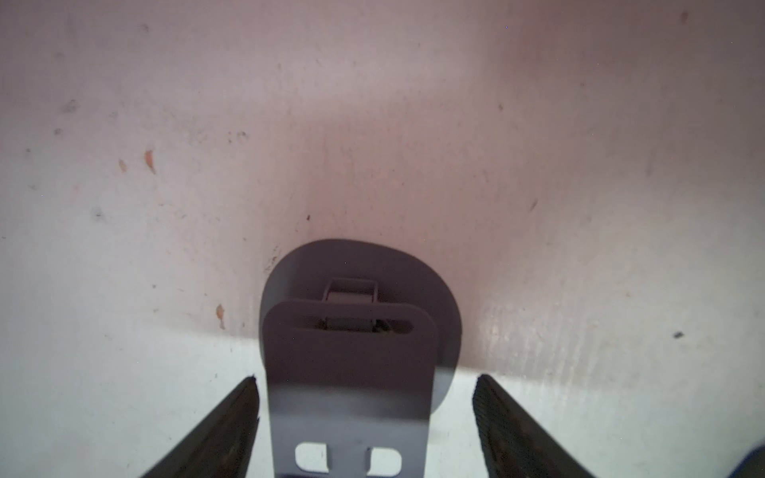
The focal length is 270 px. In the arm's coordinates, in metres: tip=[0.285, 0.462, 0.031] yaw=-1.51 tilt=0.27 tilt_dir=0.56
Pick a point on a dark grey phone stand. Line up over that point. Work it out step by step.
Dark grey phone stand: pixel (346, 399)
Where the gripper would land: (371, 391)
Offset right in the image: about -0.007 m
Offset up in the image: about 0.007 m (measured parallel to the ground, though from here the point appears below the landing spot)
Image right, in the arm's axes = (cos(yaw), sin(yaw)) = (cos(-1.51), sin(-1.51)) = (0.061, -0.998)
Image up, in the arm's axes = (-sin(yaw), cos(yaw)) = (0.998, 0.061)
Move = offset right * image right + offset up * image up = -0.007 * (0.061, -0.998) + 0.007 * (0.998, 0.061) = (0.007, 0.007) m
Goal = tip + move = (0.285, 0.462) + (0.007, 0.007) = (0.292, 0.469) m
Distance to move = sqrt(0.007^2 + 0.007^2) = 0.010 m
Lined up to begin with (within 0.02 m)? 0.010 < 0.02, so yes
